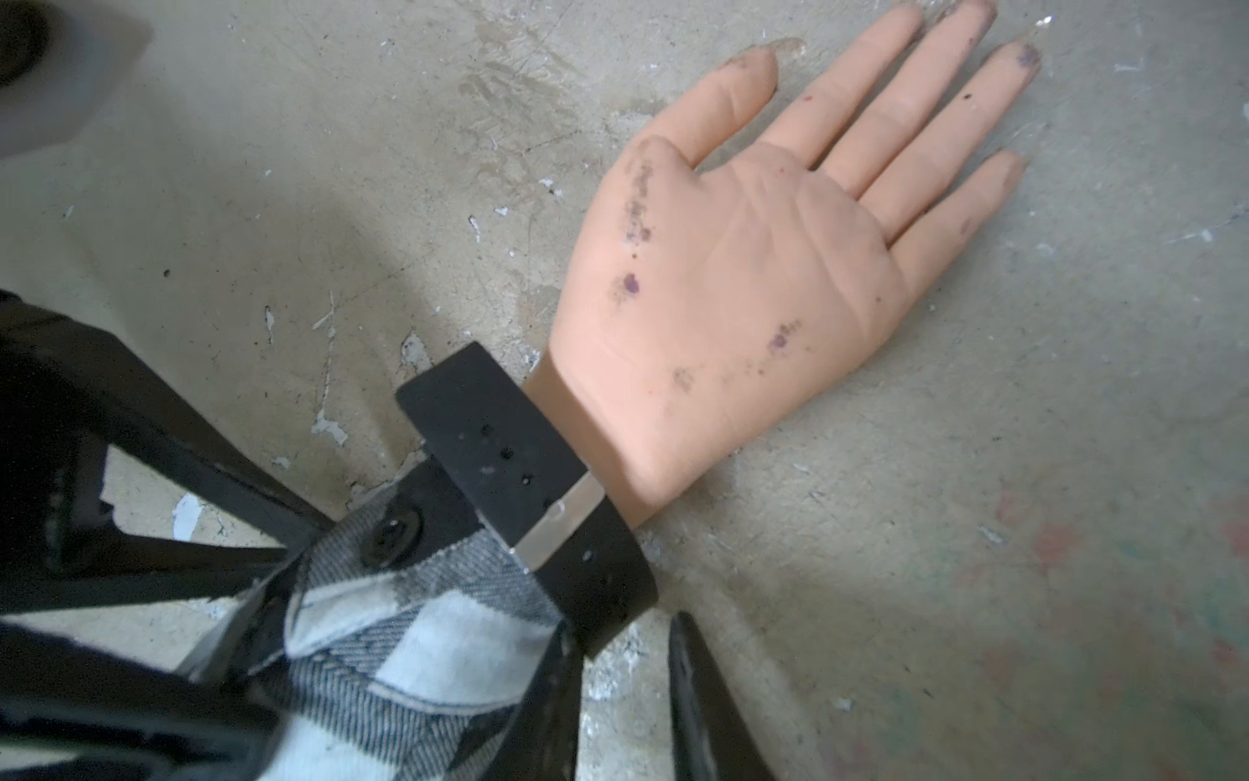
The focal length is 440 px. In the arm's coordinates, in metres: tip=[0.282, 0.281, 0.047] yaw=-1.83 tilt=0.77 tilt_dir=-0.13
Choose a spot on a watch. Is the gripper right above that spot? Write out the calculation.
Watch: at (533, 487)
Where the gripper would land: (623, 639)
Offset right in the picture ≈ -0.015 m
Offset up in the picture ≈ 0.028 m
Picture right, in the arm's axes = (cos(yaw), sin(yaw)) = (cos(-1.83), sin(-1.83)) = (-0.256, -0.967)
Picture up, in the arm's axes = (-sin(yaw), cos(yaw)) = (0.967, -0.256)
Move = offset right * picture right + offset up * picture up = -0.015 * (-0.256, -0.967) + 0.028 * (0.967, -0.256) = (0.031, 0.007) m
New position = tip + move = (0.282, 0.281) + (0.031, 0.007) = (0.313, 0.288) m
Length of the move = sqrt(0.031^2 + 0.007^2) = 0.032 m
Lined up (within 0.02 m)? 0.032 >= 0.02, so no
